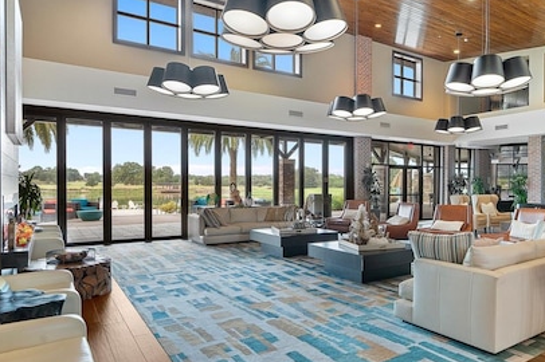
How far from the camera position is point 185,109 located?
9.18m

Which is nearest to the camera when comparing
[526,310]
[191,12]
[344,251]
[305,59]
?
[526,310]

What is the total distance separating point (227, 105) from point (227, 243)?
126 inches

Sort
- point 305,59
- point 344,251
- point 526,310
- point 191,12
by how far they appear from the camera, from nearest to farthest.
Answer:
point 526,310, point 344,251, point 191,12, point 305,59

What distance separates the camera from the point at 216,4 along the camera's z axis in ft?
32.0

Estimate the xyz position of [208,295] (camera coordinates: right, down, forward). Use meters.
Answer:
(-0.74, 1.38, 4.95)

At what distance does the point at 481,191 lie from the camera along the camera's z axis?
42.6ft

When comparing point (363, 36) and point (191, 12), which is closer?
point (191, 12)

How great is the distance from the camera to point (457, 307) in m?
3.21

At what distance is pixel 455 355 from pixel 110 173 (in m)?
8.28

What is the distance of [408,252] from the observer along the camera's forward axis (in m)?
5.72

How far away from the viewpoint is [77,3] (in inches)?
330

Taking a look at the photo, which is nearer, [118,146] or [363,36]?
[118,146]

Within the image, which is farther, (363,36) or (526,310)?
(363,36)

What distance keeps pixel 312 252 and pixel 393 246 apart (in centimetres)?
125

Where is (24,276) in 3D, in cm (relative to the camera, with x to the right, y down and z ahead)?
(-205, 81, 363)

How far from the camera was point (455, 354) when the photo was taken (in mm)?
3066

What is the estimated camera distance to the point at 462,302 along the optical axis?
3.16 m

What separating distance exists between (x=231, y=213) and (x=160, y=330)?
5.52 m

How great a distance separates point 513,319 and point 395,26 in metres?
9.24

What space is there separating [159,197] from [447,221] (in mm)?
6538

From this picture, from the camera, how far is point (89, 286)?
5.06m

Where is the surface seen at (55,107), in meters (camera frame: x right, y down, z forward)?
(-4.40, -1.49, 8.89)
